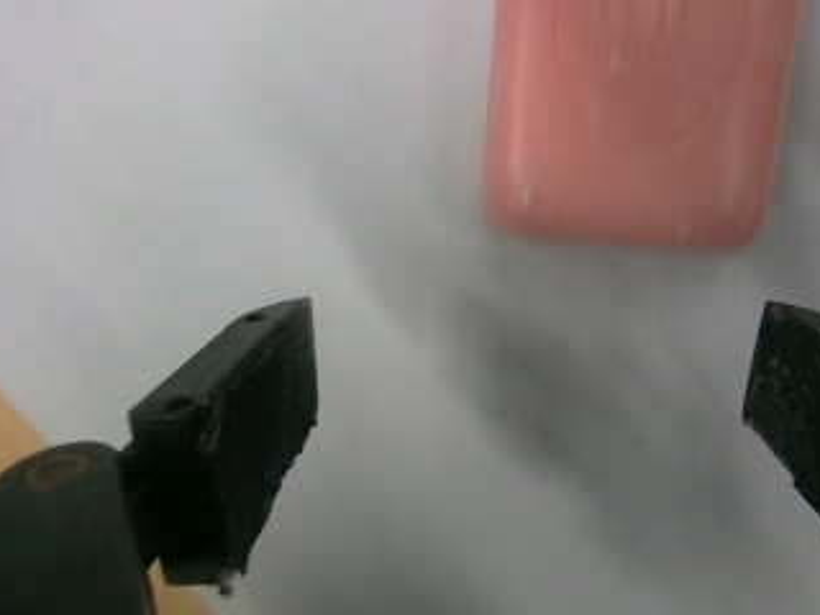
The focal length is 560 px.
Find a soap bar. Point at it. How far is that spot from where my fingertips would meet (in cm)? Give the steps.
Where the fingertips would meet: pixel (519, 339), depth ≈ 11.2 cm
Soap bar: pixel (641, 116), depth ≈ 9.5 cm
Forward = object depth - fingertip depth = 9.5 - 11.2 = -1.7 cm
Right of the fingertips ≈ 2.0 cm
Down from the fingertips ≈ -3.9 cm
Straight-line distance = sqrt(forward^2 + right^2 + down^2) = sqrt((-1.7)^2 + 2.0^2 + (-3.9)^2) = 4.7 cm
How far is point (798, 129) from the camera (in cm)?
12.2
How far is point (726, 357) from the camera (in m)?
0.133
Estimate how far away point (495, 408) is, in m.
0.140
